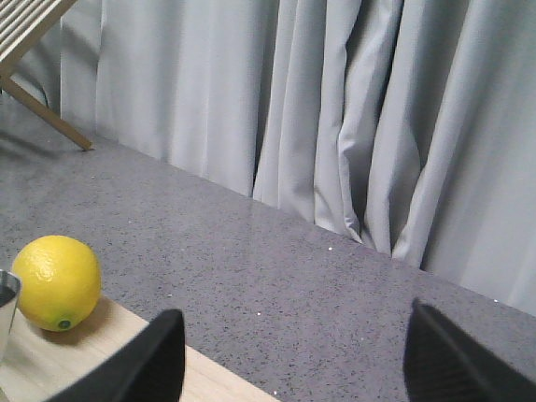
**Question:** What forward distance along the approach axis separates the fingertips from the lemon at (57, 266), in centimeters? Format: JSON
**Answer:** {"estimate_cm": 22.1}

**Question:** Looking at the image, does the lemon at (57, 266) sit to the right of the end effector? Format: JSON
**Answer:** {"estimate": false}

